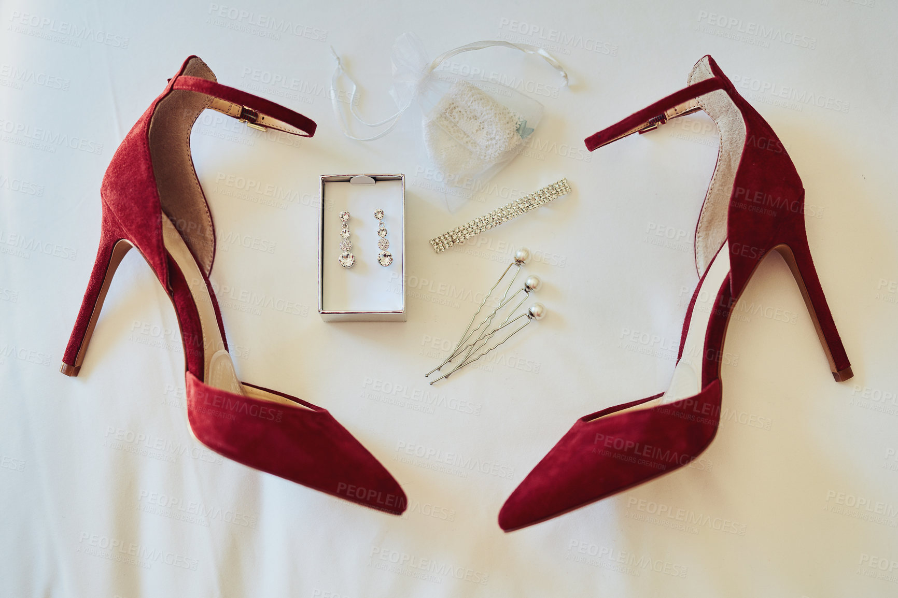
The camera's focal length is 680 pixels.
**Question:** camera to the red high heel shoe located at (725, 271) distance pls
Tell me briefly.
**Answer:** About 36.2 cm from the camera.

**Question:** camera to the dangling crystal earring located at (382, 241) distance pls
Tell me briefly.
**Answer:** About 36.1 cm from the camera.

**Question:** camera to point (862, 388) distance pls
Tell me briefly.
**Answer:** About 36.4 cm from the camera.

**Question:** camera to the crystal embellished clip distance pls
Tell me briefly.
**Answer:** About 38.0 cm from the camera.

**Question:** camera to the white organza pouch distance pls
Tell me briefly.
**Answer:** About 38.8 cm from the camera.

